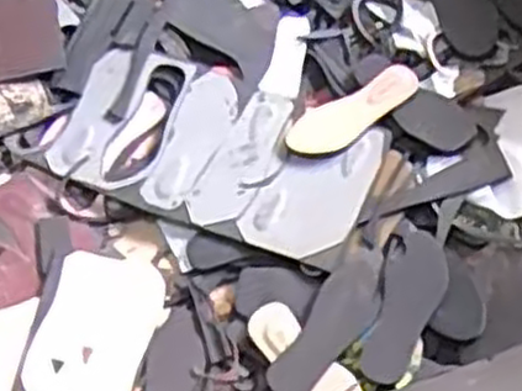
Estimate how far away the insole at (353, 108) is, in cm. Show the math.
Edges: (287, 148), (419, 81)
Actual size ~ 24.8 cm
Apparent size = sqrt((419 - 287)**2 + (148 - 81)**2) = 148 px
Focal length ~ 900 px
Distance = focal length * actual size / apparent size = 900 * 24.8 / 148 = 150.8 cm
